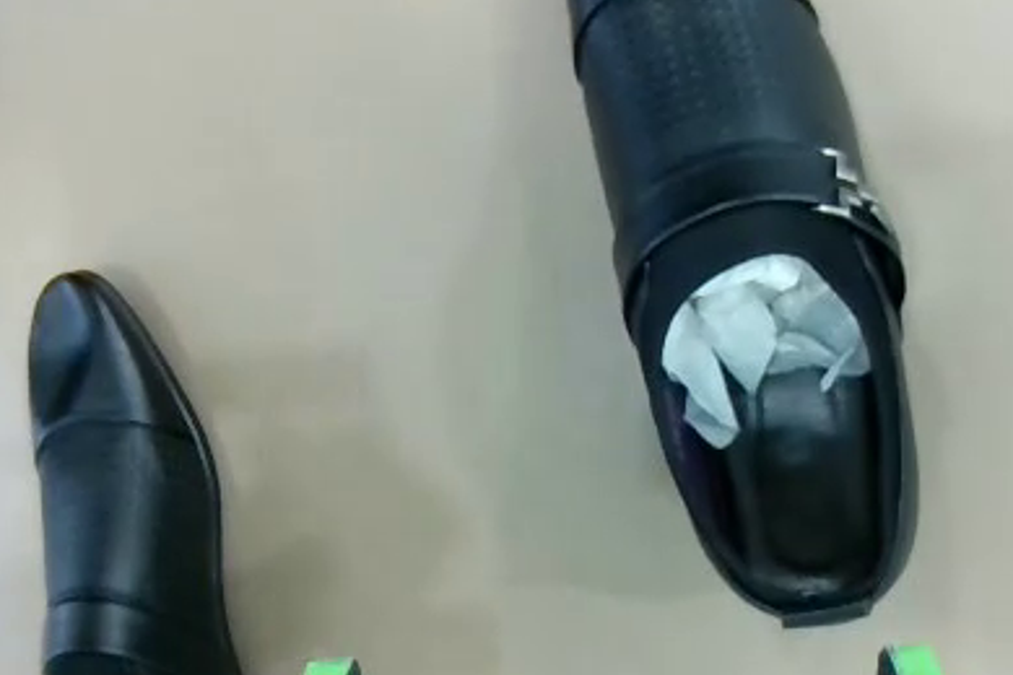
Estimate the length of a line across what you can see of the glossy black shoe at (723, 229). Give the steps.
True size ≈ 7.4 cm
Endpoints: (618, 251), (872, 199)
Size in pixels = √((872 − 618)² + (251 − 199)²) = 259 px
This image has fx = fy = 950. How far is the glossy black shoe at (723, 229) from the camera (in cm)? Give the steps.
Depth = focal length × true size ÷ size in pixels = 950 × 7.4 ÷ 259 = 27.1 cm
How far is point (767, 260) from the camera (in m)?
0.24
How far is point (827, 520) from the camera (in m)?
0.26
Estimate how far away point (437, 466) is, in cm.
36.9
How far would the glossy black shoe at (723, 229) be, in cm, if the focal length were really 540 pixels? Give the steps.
Depth = focal length × true size ÷ size in pixels = 540 × 7.4 ÷ 259 = 15.4 cm
